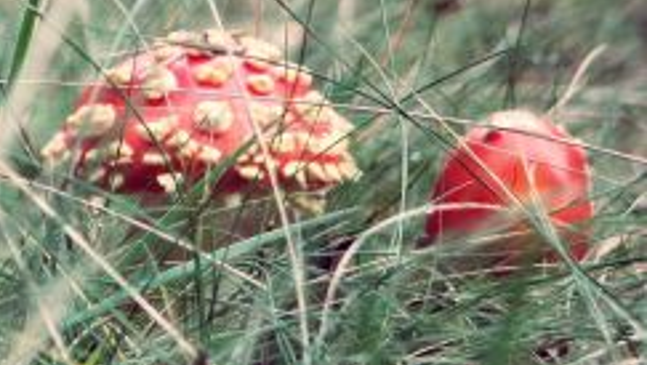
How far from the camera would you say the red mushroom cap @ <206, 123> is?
about 26 inches
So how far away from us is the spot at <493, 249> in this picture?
about 26 inches
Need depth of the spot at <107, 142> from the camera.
about 25 inches
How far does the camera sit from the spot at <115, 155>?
about 26 inches
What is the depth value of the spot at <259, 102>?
about 26 inches
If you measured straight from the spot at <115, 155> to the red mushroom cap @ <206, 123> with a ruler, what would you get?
about 1 inch
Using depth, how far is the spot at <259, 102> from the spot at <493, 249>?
about 3 inches
